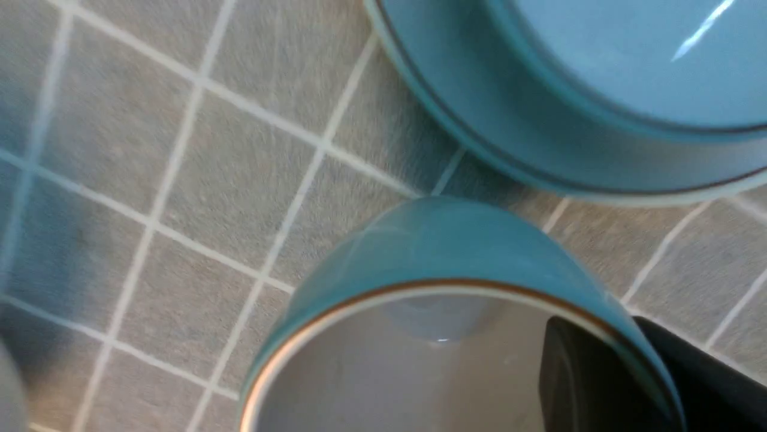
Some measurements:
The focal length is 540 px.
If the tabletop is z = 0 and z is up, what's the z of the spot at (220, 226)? 0.0 cm.
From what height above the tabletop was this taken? 16.1 cm.
